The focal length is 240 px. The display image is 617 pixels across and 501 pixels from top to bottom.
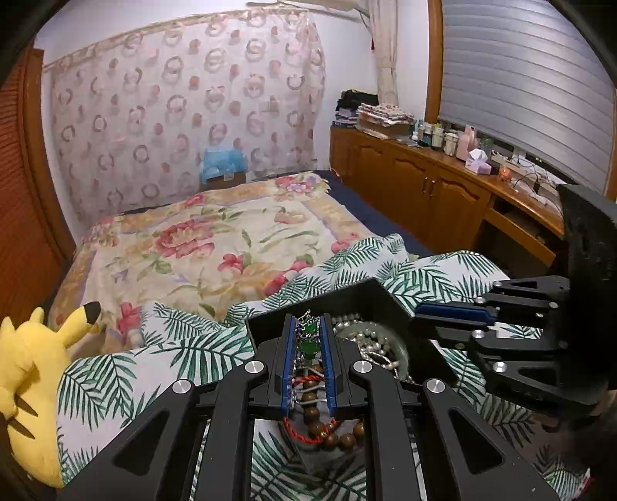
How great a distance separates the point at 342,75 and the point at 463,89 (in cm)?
105.1

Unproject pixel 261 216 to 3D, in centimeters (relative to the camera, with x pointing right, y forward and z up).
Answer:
(-20.3, 100.5, 20.2)

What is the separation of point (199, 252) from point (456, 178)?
1286mm

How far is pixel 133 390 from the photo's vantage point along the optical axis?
16.5 centimetres

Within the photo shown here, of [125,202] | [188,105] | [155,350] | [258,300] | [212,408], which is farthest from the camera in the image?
[125,202]

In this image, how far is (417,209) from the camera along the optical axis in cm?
136.9

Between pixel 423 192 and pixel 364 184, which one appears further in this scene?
pixel 364 184

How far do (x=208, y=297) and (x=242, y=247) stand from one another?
0.888ft

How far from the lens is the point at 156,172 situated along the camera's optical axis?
4.843 ft

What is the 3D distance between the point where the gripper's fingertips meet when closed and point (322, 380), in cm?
8.4

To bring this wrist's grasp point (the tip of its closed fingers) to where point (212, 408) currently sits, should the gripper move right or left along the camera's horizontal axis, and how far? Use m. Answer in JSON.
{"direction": "left", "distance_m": 0.032}

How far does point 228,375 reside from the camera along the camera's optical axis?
74 millimetres

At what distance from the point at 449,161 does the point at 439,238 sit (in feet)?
1.569

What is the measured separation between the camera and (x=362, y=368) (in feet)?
0.256

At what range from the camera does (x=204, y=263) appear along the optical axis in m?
0.750

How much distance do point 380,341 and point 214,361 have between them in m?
0.162

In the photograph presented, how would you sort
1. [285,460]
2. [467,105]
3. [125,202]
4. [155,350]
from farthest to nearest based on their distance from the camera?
[125,202], [467,105], [155,350], [285,460]

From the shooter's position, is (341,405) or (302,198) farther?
(302,198)

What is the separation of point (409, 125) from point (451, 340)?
1785 millimetres

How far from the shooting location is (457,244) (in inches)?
45.84

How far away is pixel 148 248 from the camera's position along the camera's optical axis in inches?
32.15

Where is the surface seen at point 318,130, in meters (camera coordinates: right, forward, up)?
(0.089, 1.891, 1.183)

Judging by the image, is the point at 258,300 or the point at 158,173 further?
the point at 158,173

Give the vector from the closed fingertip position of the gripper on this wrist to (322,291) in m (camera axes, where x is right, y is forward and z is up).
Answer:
(0.038, 0.502, -0.043)

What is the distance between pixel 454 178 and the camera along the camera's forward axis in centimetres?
105.5

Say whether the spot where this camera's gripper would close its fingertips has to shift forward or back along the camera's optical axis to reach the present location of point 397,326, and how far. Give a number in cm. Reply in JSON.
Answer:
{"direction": "forward", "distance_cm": 7.2}

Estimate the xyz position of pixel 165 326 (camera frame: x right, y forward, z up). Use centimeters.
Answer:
(-33.4, 46.7, -14.8)
